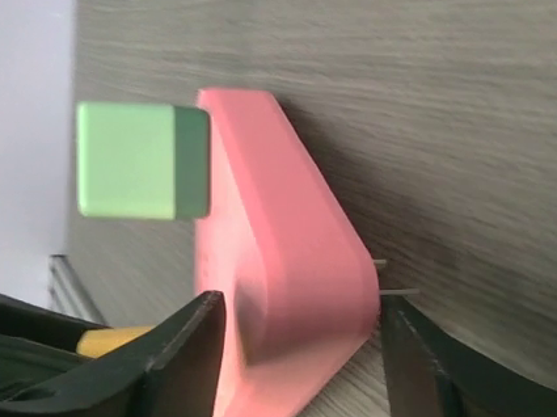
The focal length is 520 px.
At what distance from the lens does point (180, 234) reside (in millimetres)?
320

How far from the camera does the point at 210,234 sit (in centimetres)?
19.1

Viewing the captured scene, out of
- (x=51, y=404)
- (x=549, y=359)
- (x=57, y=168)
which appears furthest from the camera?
(x=57, y=168)

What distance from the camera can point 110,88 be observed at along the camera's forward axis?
17.03 inches

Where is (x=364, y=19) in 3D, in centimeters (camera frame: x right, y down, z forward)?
(3.0, -6.6, 18.3)

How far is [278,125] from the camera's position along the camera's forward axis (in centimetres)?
18.7

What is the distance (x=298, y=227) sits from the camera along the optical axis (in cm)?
14.0

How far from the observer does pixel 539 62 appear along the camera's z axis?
0.420 feet

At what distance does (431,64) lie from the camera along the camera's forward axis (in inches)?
6.19

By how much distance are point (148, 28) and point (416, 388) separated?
12.80 inches

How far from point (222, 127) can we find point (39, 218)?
0.50 meters

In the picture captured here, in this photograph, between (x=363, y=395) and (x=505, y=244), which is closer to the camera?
(x=505, y=244)

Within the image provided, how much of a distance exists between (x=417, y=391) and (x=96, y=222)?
16.93 inches

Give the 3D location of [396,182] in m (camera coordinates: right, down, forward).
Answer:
(0.039, -0.008, 0.169)

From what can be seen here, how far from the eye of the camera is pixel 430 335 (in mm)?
107

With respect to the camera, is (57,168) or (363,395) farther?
(57,168)

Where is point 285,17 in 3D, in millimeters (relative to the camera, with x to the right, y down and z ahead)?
(3, -81, 224)

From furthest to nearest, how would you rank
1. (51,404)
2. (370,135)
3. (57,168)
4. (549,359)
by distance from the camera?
(57,168)
(370,135)
(549,359)
(51,404)

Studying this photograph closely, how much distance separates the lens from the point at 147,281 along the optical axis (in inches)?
14.58

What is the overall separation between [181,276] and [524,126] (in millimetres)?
233

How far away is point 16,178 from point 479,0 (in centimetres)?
55.8
